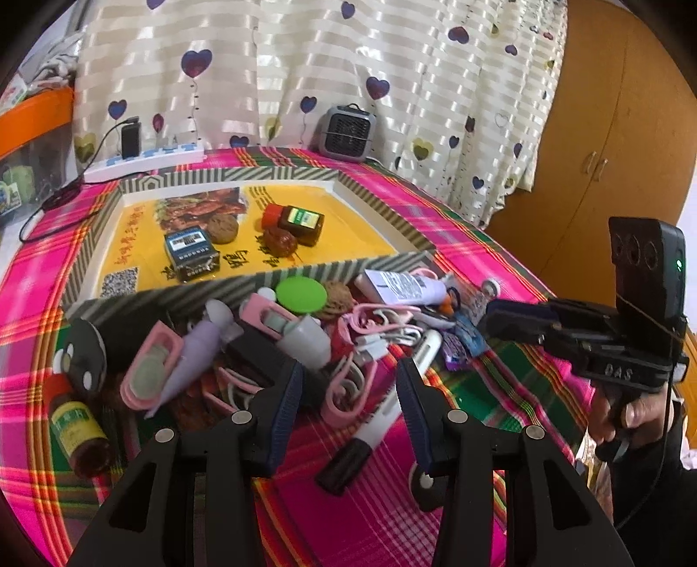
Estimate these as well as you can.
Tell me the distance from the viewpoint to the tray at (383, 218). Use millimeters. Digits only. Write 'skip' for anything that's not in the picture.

315

